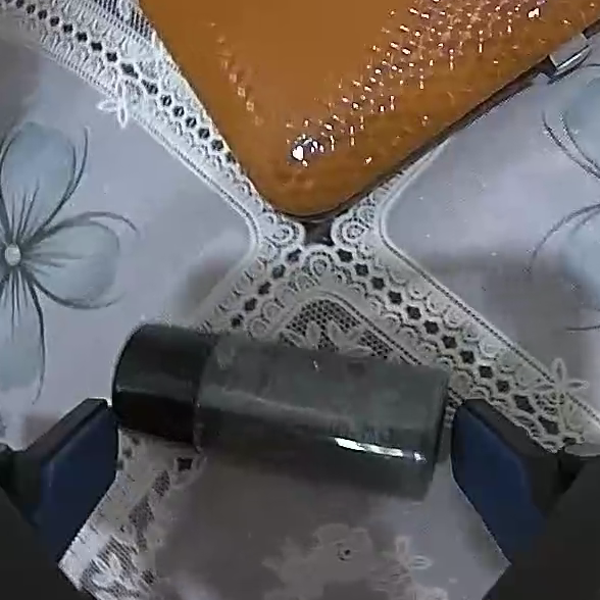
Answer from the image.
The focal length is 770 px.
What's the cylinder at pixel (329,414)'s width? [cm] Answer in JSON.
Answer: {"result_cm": 2.4}
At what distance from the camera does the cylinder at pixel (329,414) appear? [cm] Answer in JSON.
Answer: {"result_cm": 14.3}
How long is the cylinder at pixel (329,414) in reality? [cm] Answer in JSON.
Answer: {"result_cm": 6.6}
